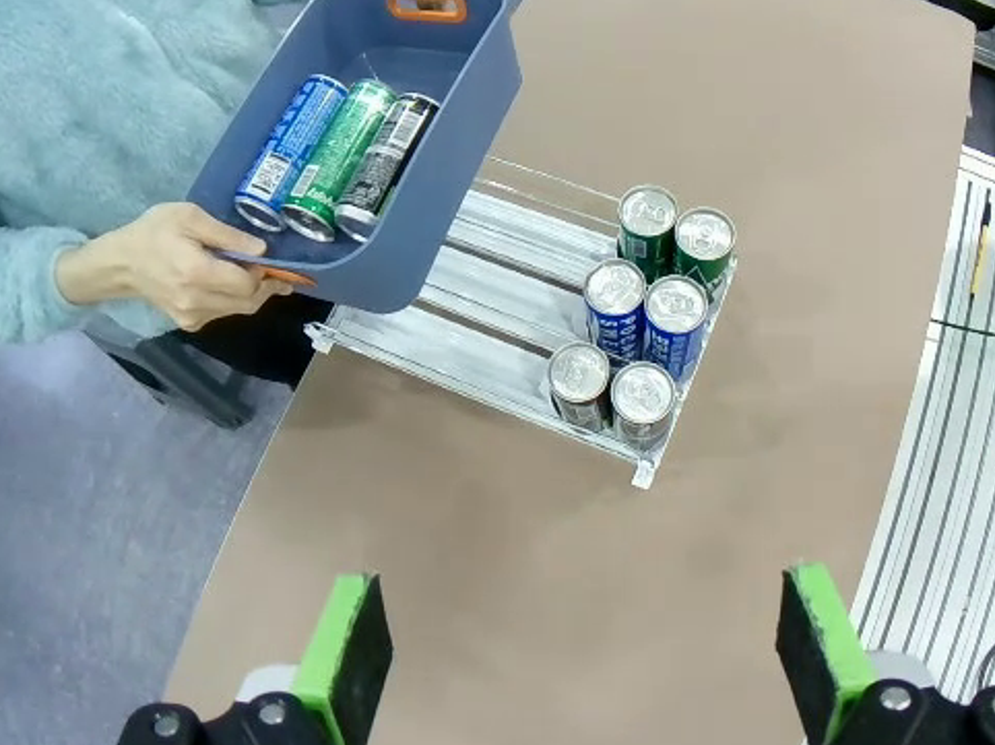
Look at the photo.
In image coordinates, is the green can at (308, 203) located right or left of the blue can at (616, 285)?
=> Left.
I'm trying to figure out the layout here. Is the green can at (308, 203) on the left or the right of the blue-and-white can at (676, 300) in the photo?
=> Left.
Is the blue can at (616, 285) thinner than 2 centimeters in width?
=> No.
